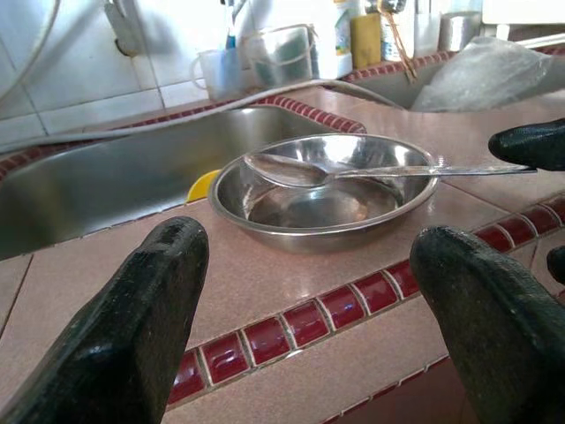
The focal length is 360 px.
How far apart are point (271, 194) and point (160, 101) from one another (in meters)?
0.455

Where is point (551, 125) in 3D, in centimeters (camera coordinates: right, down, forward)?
(13.5, -4.3, 17.9)

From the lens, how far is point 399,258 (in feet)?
0.632

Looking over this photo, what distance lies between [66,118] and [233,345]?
584 millimetres

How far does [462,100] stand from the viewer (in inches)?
24.97

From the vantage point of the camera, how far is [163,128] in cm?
56.3

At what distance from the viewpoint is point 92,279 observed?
0.214 m

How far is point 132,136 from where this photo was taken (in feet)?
1.806

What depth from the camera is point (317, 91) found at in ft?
1.905

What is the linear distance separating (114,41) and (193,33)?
0.129 m

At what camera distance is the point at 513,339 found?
2.43 inches

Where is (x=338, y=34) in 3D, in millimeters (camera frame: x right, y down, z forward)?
(93, -303, 612)

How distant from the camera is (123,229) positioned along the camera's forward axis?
264mm

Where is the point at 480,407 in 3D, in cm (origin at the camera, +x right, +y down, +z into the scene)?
(4.0, 4.0, 7.1)

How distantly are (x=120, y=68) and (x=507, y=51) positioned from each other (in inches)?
26.42

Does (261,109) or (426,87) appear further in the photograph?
(426,87)

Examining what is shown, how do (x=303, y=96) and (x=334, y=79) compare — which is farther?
(x=334, y=79)

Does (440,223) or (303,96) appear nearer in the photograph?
(440,223)

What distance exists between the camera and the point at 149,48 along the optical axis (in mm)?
592

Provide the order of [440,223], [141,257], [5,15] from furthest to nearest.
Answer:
1. [5,15]
2. [440,223]
3. [141,257]

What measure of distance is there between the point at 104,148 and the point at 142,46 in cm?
18.8

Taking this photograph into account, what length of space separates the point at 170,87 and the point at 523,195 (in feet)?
1.896

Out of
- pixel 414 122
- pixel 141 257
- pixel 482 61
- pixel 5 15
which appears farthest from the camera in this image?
pixel 482 61
